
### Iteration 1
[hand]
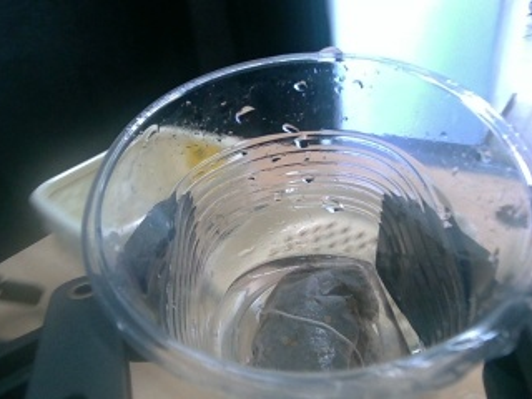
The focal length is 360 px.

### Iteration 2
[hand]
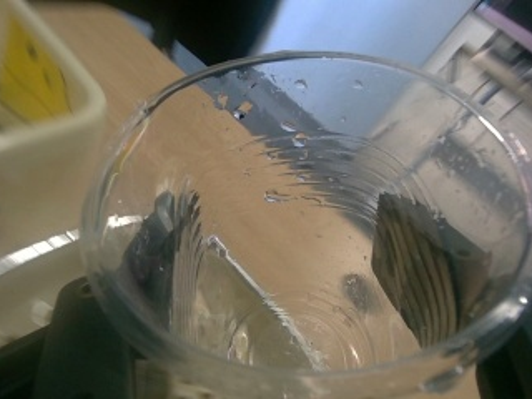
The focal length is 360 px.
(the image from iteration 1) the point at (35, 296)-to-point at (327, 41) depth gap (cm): 125
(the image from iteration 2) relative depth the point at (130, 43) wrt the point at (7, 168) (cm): 36
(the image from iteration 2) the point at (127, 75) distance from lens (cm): 46
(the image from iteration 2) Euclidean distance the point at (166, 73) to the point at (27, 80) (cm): 30
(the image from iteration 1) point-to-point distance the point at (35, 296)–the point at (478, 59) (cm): 177
